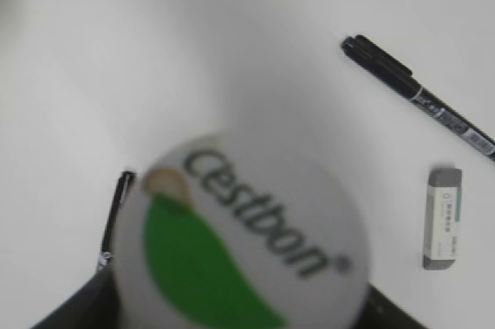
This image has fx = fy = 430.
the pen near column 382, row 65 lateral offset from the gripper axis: Right by 87 mm.
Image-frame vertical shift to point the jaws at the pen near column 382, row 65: Up.
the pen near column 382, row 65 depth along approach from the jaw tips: 144 mm.
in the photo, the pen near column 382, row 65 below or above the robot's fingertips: Above.
